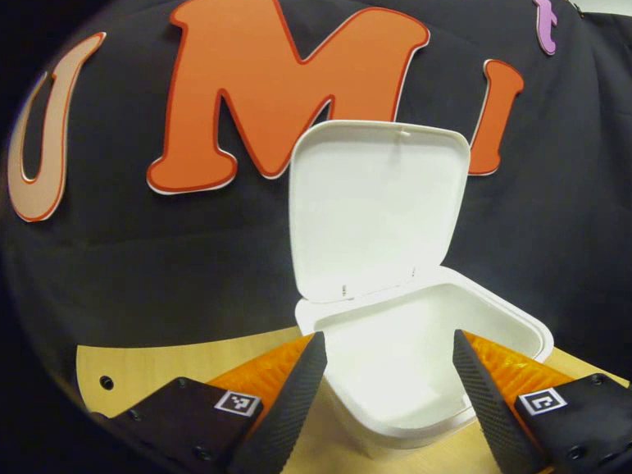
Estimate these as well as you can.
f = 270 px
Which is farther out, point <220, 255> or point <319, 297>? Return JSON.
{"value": "point <220, 255>"}
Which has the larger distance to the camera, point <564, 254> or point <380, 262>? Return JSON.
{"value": "point <564, 254>"}
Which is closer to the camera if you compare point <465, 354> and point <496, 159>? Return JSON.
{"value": "point <465, 354>"}
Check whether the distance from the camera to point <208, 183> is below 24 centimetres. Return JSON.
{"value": false}
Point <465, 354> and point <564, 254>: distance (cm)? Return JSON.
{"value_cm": 60.5}
